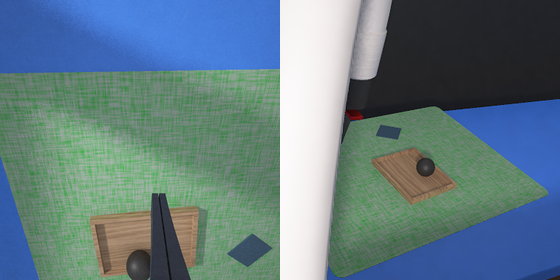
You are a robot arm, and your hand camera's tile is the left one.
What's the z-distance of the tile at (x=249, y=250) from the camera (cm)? around 29.3 centimetres
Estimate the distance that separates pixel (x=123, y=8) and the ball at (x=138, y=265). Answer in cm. around 31.0 centimetres
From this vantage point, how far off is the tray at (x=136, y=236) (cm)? around 26.5 centimetres
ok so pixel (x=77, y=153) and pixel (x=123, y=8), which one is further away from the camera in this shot pixel (x=77, y=153)
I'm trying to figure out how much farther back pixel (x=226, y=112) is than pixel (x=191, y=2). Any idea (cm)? around 3.9 centimetres
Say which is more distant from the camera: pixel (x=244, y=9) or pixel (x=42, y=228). pixel (x=42, y=228)
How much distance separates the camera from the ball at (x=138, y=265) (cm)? around 24.2 centimetres
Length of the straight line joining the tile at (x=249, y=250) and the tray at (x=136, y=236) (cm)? around 19.5 centimetres
